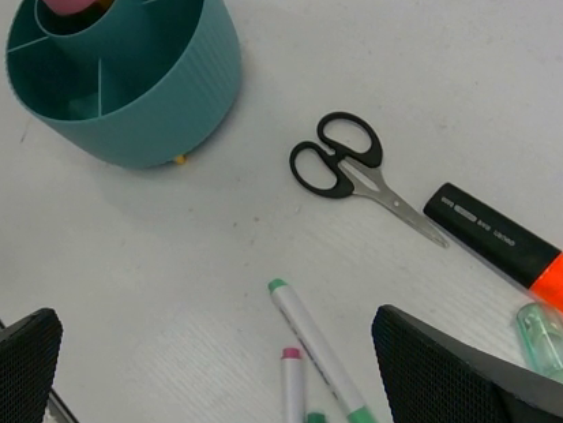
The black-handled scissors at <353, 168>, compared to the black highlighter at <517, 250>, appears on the left side in the image.
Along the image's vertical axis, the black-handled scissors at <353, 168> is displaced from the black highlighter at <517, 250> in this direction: up.
